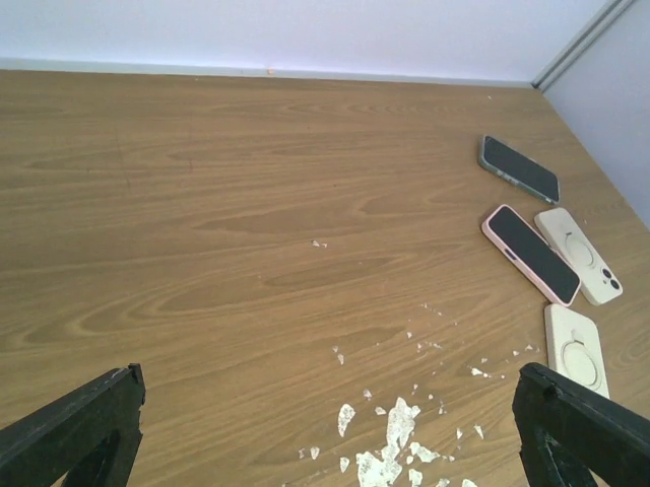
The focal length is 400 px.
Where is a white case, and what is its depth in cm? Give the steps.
Pixel: (561, 230)
Opposite edges: (548, 211), (609, 299)
Apparent size = √((609 − 548)² + (299 − 211)²) = 107 px
Actual size ≈ 14.8 cm
Distance = focal length × actual size / apparent size = 400 × 14.8 / 107 = 55.3 cm
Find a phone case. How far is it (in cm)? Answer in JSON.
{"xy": [483, 162], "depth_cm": 60.6}
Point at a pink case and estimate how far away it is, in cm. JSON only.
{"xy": [493, 237], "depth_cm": 52.6}
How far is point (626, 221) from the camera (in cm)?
68.7
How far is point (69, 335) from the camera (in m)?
0.306
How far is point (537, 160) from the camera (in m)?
0.682
